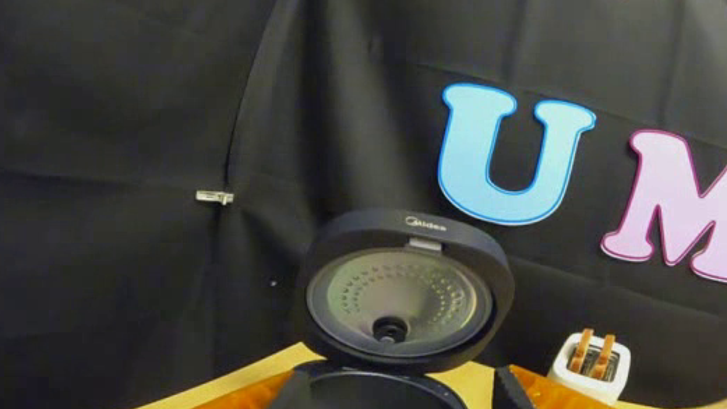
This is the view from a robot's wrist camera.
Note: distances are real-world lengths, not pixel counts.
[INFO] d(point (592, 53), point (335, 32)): 63.5 centimetres
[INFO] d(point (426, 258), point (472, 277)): 5.5 centimetres
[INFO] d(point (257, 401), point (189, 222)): 103.7 centimetres
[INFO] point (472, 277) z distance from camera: 44.6 centimetres
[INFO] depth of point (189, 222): 107.9 centimetres
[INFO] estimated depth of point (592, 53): 81.4 centimetres
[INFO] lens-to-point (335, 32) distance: 107.0 centimetres
